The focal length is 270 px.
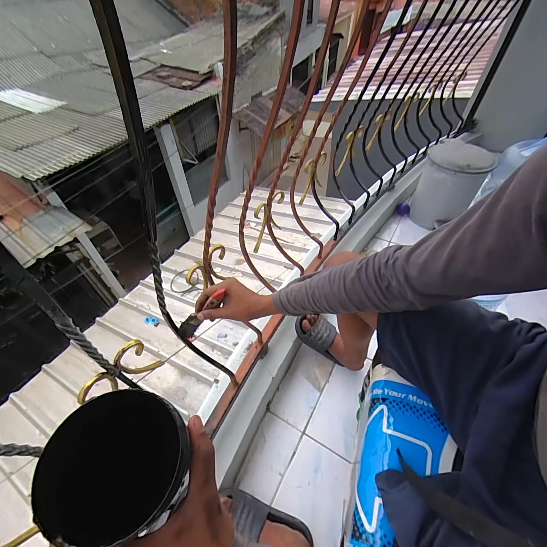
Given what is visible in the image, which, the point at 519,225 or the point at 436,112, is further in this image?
the point at 436,112

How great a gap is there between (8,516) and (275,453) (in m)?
1.980

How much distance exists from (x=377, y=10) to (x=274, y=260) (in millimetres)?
2148

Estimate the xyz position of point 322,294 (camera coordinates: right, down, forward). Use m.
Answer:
(0.080, 0.034, 0.442)

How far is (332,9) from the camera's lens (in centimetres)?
41.5

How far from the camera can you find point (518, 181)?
0.783 ft

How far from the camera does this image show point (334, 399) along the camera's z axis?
0.811m

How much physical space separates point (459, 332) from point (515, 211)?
0.228 m

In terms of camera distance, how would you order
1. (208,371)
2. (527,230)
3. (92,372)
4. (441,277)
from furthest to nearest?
(92,372)
(208,371)
(441,277)
(527,230)

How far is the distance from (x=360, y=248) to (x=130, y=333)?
82.92 inches

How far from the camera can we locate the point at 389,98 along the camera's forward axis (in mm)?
1075

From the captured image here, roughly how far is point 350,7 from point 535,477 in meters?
0.725

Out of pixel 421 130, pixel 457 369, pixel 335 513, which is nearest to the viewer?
pixel 457 369

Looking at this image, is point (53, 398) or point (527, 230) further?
point (53, 398)

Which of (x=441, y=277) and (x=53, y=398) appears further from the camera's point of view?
(x=53, y=398)

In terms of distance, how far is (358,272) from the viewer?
410mm

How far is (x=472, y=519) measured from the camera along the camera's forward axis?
0.291 metres

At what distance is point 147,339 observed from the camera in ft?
7.376

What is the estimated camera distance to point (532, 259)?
24.5 cm

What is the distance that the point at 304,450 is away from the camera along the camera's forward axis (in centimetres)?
73.4

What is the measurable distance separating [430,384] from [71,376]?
8.563 feet

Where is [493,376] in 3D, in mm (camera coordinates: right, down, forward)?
(308, 145, 379)

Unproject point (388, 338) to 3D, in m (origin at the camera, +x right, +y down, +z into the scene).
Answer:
(0.203, 0.115, 0.479)
